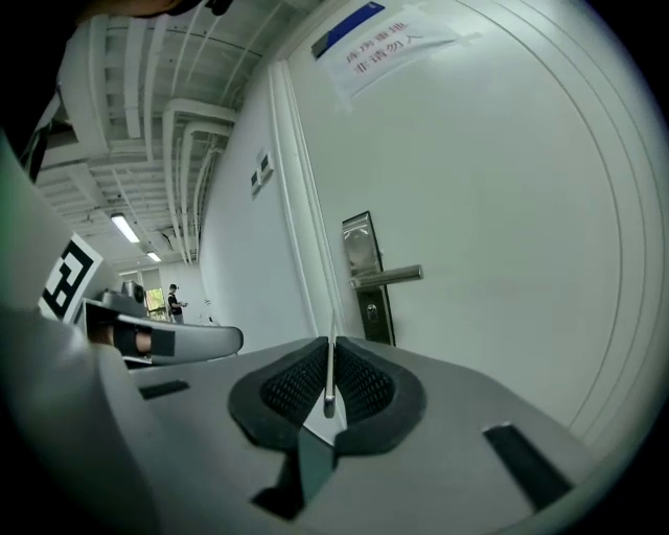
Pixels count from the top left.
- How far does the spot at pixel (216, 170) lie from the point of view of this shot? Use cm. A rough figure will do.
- 122 cm
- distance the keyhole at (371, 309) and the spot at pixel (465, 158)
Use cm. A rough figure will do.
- 32 cm
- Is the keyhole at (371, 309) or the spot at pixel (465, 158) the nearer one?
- The spot at pixel (465, 158)
